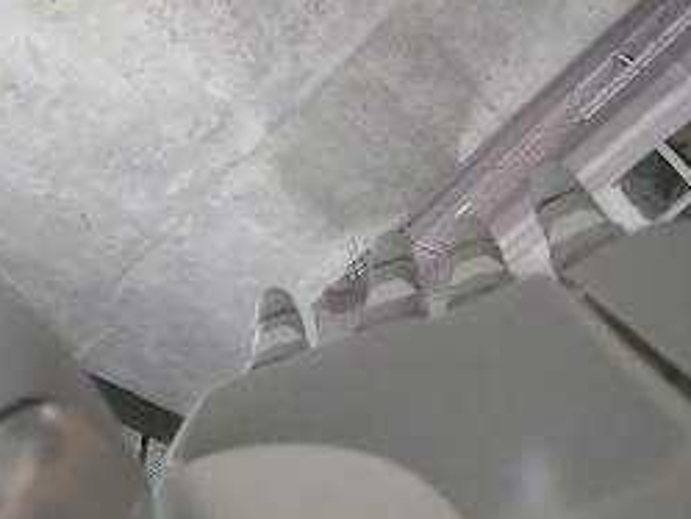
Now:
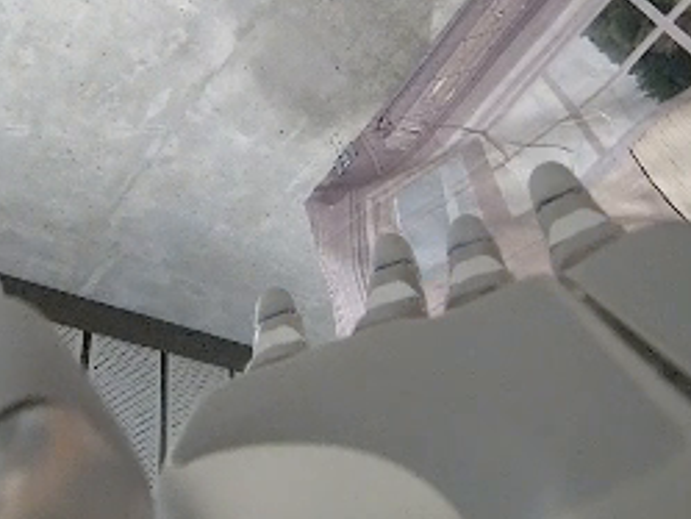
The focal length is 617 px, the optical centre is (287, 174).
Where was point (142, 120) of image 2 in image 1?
[162, 196]
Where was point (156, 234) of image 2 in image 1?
[157, 311]
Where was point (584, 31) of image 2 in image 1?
[616, 181]
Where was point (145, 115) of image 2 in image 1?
[165, 191]
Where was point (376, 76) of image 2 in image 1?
[398, 187]
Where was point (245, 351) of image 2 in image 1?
hidden
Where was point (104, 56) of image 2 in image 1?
[134, 129]
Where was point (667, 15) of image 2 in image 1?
out of view
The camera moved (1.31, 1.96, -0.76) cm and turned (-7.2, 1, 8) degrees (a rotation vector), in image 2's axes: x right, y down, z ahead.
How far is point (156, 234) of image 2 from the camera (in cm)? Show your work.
Match in image 1: (157, 311)
Lens distortion: small, but non-square pixels can throw off triangulation
Depth ≈ 133.3 cm
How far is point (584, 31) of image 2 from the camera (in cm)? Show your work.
Match in image 1: (616, 181)
Lens distortion: small, but non-square pixels can throw off triangulation
Depth ≈ 73.9 cm
